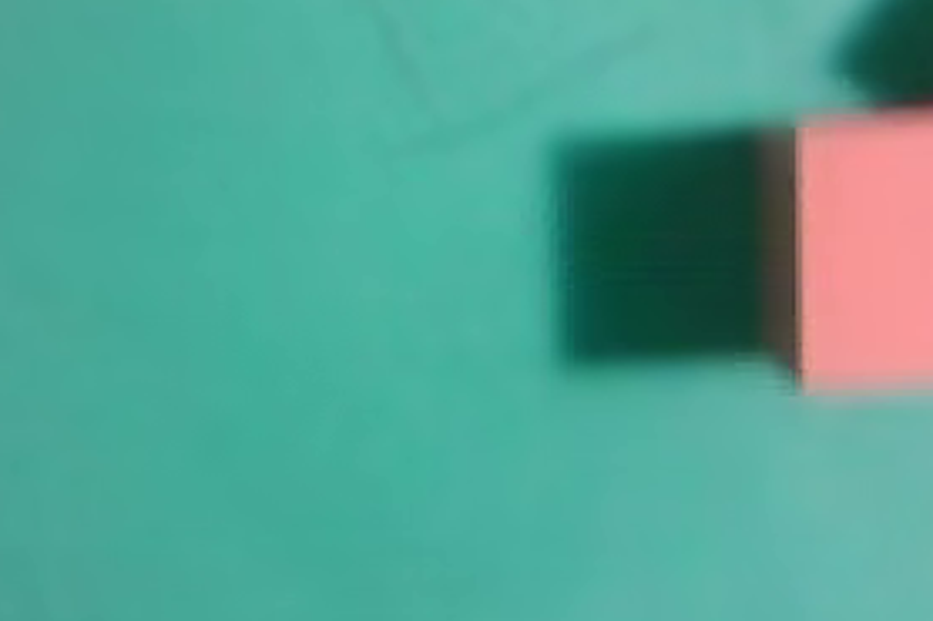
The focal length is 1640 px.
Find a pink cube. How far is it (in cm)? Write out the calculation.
Location: (921, 216)
Edge pixels: (914, 111), (922, 386)
Span in the image = √((922 − 914)² + (386 − 111)²) = 275 px
Actual span ≈ 3.2 cm
Depth = focal length × actual span / span in the image = 1640 × 3.2 / 275 = 19.1 cm
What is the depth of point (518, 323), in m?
0.231
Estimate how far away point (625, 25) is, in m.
0.223
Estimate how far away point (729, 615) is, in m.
0.234
